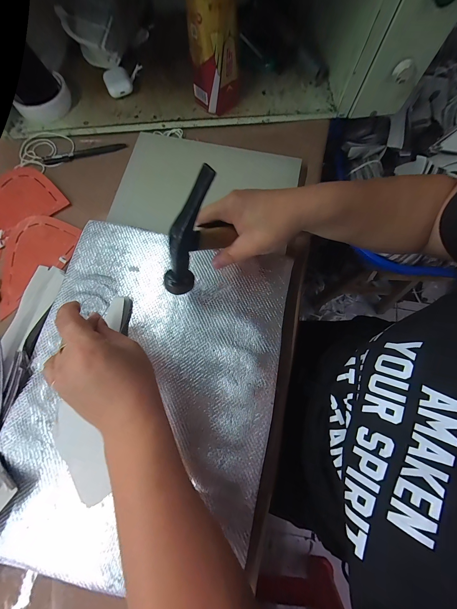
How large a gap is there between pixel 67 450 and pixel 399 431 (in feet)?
1.103

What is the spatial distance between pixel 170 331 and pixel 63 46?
23.35 inches

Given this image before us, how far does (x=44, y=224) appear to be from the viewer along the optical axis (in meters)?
0.379

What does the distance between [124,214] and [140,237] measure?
61 millimetres

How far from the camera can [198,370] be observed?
30.4 centimetres

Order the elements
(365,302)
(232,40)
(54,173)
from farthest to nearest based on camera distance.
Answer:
(365,302), (54,173), (232,40)

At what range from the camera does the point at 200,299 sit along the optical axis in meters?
0.327

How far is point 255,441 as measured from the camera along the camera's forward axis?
0.283 meters

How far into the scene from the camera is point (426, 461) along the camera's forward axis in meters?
0.176

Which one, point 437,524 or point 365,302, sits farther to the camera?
point 365,302

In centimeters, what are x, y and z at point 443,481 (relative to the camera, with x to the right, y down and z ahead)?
(14.5, 11.9, 16.4)

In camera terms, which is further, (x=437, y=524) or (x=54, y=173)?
(x=54, y=173)

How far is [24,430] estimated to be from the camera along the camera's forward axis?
0.933 feet

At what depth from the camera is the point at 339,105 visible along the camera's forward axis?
41.0cm

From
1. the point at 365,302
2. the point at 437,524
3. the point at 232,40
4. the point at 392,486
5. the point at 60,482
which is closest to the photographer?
the point at 437,524

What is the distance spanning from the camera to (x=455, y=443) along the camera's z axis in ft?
0.563

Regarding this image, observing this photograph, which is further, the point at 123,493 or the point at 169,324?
the point at 169,324

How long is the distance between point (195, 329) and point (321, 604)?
0.948 m

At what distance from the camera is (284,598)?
0.698 m

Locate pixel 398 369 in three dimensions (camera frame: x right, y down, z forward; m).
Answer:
(0.144, 0.055, 0.207)

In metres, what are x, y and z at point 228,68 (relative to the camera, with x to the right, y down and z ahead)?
(0.000, -0.360, 0.372)

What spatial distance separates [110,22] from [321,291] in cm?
92.8

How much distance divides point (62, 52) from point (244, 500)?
0.792m
